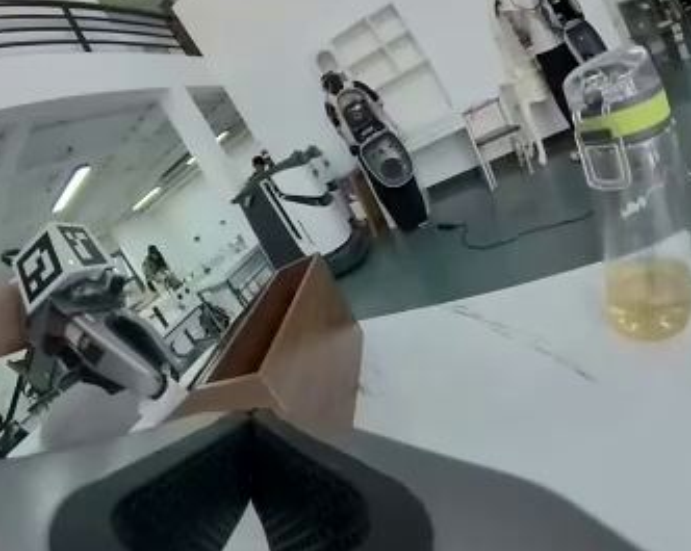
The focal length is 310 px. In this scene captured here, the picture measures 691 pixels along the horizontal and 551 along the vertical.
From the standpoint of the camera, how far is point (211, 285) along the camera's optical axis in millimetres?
2600

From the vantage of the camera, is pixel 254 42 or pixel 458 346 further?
pixel 254 42

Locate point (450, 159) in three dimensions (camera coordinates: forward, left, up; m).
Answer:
(3.140, -1.095, 1.149)

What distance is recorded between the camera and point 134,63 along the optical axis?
6.678 feet

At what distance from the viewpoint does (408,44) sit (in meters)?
2.59

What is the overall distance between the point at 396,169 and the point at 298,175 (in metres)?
0.75

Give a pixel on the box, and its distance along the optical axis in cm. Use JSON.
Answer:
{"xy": [288, 329], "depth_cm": 21.6}

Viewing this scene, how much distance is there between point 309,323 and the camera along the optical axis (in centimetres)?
24.8

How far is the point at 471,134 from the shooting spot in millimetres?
2541

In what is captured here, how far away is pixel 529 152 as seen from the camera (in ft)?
9.21

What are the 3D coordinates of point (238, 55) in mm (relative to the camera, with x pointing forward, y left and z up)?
(2924, 1071, 2495)

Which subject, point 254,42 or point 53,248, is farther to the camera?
point 254,42

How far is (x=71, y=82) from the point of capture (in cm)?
150.2

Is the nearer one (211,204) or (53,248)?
(53,248)

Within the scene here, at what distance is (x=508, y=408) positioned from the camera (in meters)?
0.21

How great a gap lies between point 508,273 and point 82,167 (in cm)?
389.0

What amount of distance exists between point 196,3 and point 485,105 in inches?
131.88

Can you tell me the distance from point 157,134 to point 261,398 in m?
4.87
